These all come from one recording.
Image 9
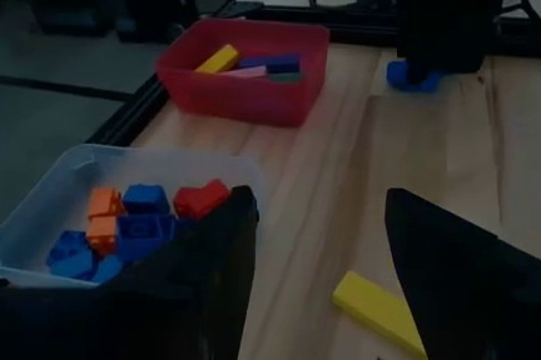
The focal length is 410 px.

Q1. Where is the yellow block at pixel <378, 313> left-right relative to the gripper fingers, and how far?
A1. Right 5.1 centimeters

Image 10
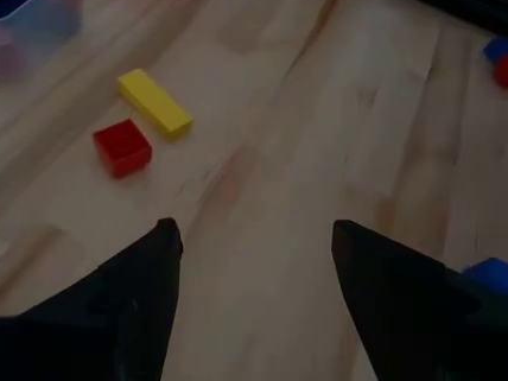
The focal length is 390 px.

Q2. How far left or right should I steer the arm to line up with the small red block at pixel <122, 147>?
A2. Left 8.6 centimeters

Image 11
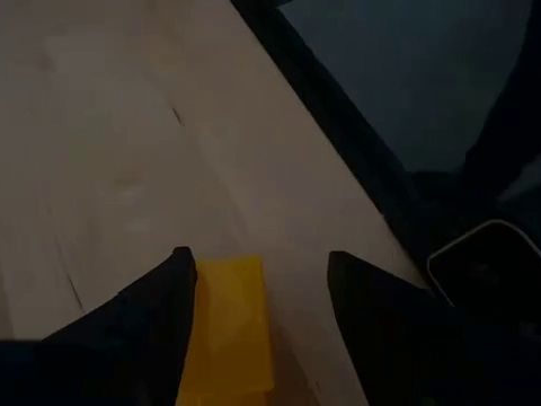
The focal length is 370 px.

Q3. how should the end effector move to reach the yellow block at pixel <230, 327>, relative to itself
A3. Left 1.1 centimeters, down 1.8 centimeters, back 0.4 centimeters

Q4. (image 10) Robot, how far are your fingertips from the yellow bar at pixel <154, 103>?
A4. 23.4 centimeters

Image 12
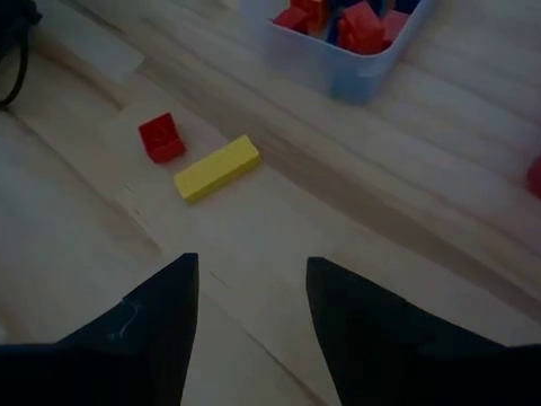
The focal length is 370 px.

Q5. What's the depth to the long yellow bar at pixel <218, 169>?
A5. 30.2 centimeters

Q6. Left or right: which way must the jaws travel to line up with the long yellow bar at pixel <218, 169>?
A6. Left

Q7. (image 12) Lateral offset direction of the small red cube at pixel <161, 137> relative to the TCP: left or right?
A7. Left

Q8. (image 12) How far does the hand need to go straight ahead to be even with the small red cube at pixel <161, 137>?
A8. 22.0 centimeters

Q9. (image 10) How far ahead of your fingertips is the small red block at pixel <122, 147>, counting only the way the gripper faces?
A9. 17.1 centimeters

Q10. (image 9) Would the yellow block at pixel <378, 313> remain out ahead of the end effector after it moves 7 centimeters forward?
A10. Yes

